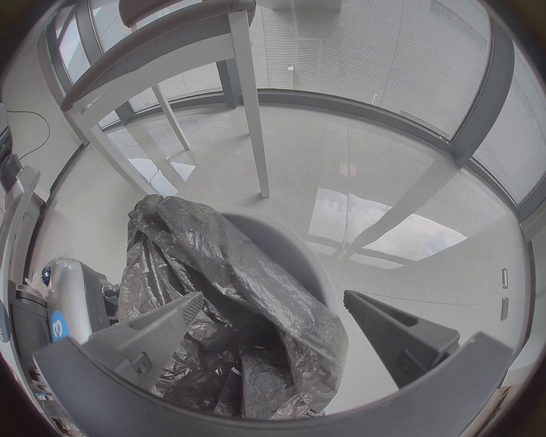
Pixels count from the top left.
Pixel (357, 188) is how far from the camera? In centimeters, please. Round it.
45
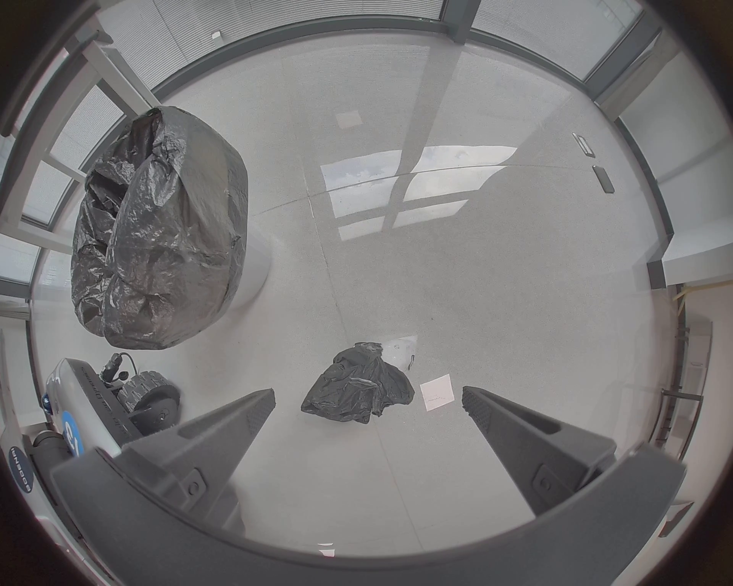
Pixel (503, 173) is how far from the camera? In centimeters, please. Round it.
36
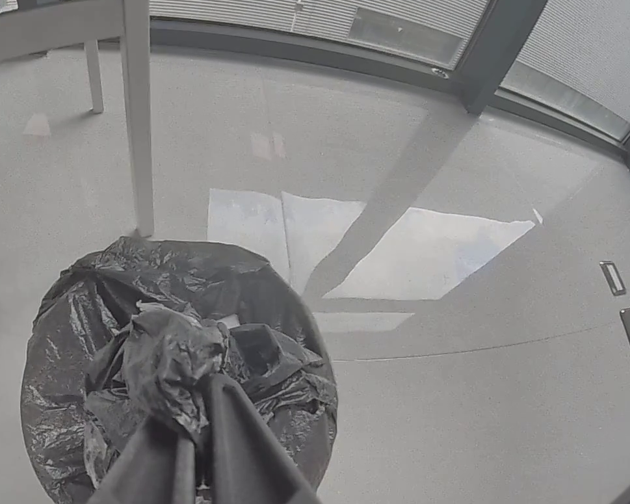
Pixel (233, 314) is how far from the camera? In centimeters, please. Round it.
26
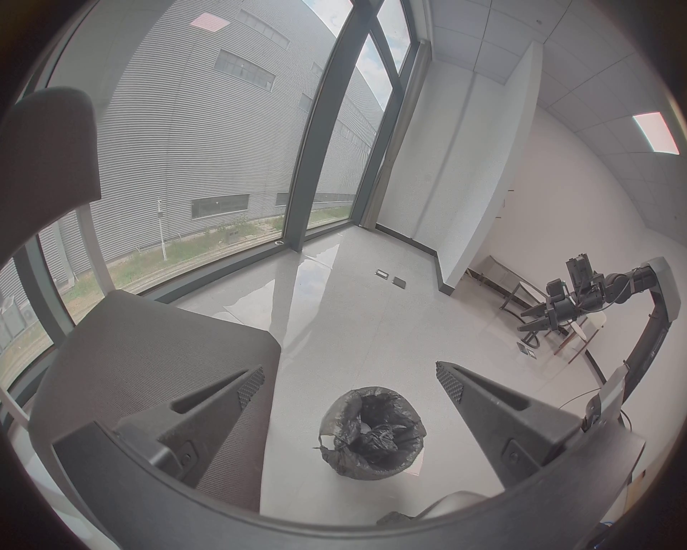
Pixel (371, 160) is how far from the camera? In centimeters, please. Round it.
228
